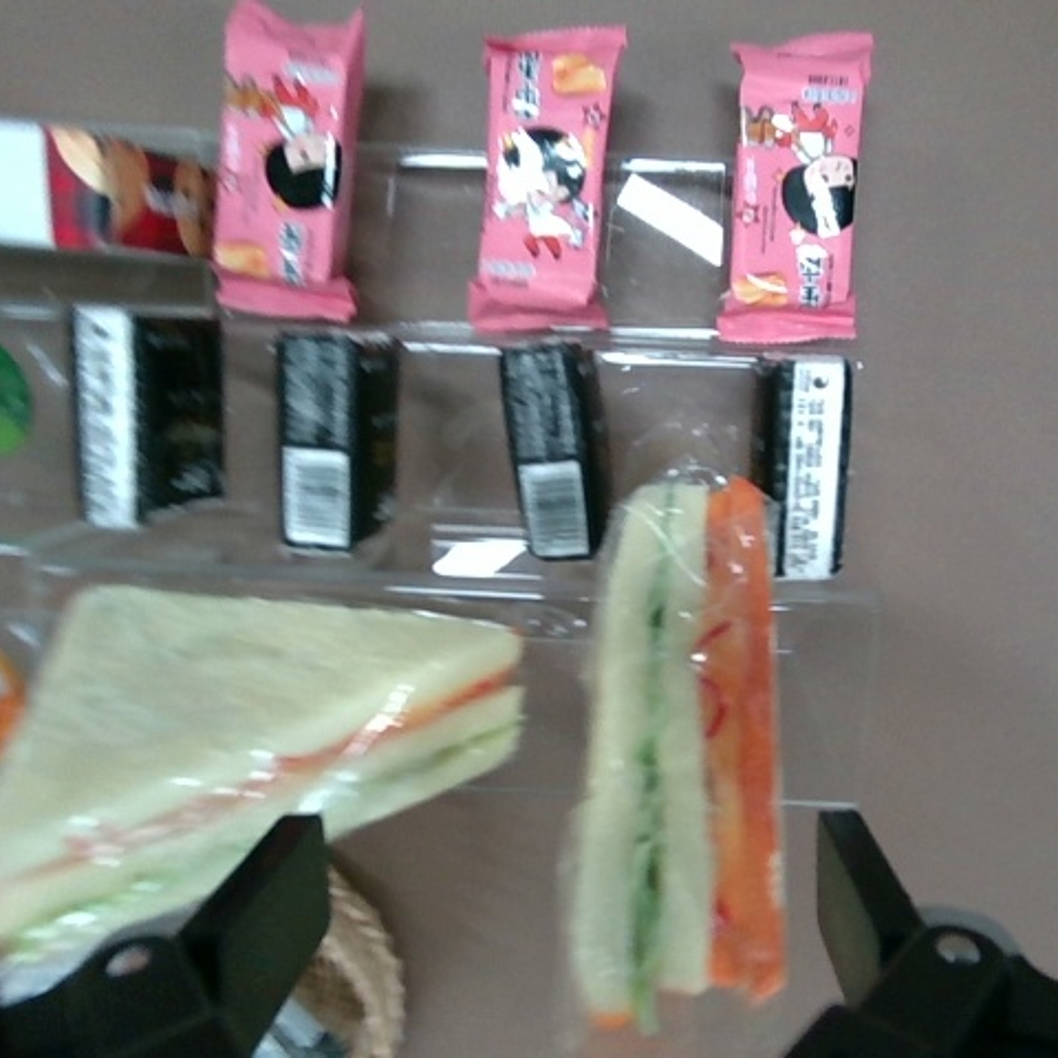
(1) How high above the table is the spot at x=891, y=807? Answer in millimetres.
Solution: 0 mm
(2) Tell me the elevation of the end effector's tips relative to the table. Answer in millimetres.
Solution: 282 mm
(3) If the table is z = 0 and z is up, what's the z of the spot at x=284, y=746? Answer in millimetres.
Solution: 213 mm
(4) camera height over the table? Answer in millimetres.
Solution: 424 mm
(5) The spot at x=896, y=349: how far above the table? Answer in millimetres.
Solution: 0 mm
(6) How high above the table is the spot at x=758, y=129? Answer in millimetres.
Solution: 67 mm
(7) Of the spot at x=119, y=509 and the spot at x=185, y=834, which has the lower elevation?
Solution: the spot at x=119, y=509
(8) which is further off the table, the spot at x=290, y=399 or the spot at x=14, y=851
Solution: the spot at x=14, y=851
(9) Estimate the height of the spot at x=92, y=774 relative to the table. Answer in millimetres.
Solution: 234 mm
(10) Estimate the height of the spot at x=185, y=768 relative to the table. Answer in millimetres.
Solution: 228 mm
